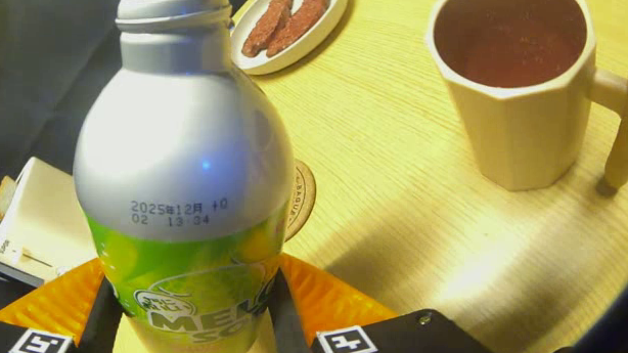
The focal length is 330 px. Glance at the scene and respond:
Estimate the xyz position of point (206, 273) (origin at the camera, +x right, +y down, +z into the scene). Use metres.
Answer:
(-0.028, 0.032, 0.088)

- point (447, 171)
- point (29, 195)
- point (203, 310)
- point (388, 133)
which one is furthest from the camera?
point (29, 195)

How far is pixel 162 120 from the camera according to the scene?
0.225 ft

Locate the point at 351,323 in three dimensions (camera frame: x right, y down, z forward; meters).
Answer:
(0.016, 0.055, 0.100)

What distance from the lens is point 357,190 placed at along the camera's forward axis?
0.884ft

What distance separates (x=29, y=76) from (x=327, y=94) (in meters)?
0.58

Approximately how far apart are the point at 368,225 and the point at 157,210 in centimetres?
19.7

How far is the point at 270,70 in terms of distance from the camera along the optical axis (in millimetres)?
389

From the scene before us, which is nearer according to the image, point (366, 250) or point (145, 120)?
point (145, 120)

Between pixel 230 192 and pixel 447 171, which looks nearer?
pixel 230 192

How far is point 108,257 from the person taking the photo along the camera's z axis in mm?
84

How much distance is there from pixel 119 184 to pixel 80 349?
0.06 meters

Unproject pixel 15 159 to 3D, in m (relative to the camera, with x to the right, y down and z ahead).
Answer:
(-0.629, -0.016, 0.513)

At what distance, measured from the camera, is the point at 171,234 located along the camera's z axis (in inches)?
2.95

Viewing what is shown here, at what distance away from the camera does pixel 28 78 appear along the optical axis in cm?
44.7

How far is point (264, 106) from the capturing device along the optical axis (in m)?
0.09

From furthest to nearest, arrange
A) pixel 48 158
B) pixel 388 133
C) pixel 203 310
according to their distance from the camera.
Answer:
pixel 48 158, pixel 388 133, pixel 203 310

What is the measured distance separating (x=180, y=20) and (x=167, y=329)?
4.70 inches

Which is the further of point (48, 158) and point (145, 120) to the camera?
point (48, 158)

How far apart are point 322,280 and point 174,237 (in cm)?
7.2

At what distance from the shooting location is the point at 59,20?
1.402 ft

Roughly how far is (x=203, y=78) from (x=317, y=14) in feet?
1.25

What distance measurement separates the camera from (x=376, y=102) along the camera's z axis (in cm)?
30.0
